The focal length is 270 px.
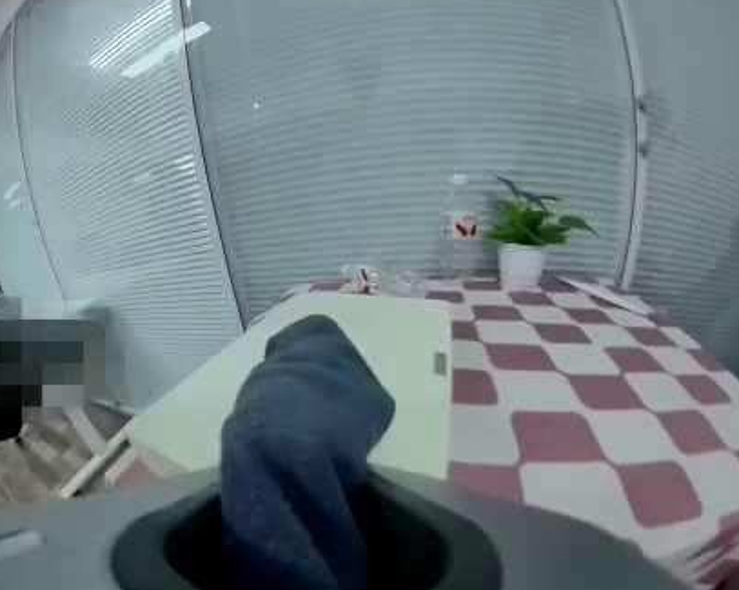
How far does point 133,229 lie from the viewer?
0.706 m

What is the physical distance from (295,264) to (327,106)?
0.402 metres

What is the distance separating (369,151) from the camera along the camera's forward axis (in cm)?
61.1

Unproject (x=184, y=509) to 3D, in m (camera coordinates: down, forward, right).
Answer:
(0.054, 0.046, -0.044)

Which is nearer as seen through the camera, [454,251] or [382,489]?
[382,489]

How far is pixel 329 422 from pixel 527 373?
0.310 metres

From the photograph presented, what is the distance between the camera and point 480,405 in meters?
0.263

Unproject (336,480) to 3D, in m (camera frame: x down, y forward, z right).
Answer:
(0.052, 0.067, -0.007)

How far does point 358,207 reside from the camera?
2.159 feet

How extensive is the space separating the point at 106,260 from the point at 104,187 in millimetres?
284

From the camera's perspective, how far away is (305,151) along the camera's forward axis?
2.035ft

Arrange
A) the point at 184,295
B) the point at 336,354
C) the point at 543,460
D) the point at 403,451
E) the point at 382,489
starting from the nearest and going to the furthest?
the point at 382,489 < the point at 336,354 < the point at 403,451 < the point at 543,460 < the point at 184,295

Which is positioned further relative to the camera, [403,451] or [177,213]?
[177,213]

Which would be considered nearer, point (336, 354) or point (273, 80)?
point (336, 354)

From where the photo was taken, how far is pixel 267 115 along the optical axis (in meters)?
0.592

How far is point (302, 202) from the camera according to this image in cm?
66.5

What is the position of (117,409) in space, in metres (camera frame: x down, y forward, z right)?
(0.639, 1.061, -1.421)

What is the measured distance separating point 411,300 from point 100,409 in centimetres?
192.7

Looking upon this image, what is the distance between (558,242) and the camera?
53.0cm

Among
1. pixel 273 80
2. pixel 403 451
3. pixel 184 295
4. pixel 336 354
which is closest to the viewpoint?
pixel 336 354

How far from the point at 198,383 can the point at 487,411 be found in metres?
0.283

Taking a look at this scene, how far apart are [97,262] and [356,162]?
3.450 ft

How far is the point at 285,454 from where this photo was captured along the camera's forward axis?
6.1 centimetres
